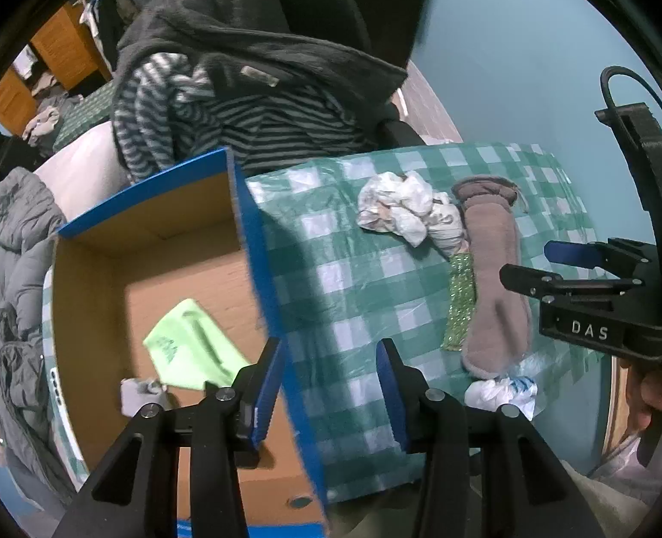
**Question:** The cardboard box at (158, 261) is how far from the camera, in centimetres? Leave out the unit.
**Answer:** 26.6

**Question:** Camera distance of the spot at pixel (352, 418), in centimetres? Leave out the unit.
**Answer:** 23.4

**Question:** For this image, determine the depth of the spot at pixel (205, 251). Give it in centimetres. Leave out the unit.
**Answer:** 27.0

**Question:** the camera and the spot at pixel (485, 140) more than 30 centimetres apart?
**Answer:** yes

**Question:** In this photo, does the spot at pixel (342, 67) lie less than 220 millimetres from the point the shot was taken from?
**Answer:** no

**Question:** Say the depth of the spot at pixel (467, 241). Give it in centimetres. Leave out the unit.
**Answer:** 25.0

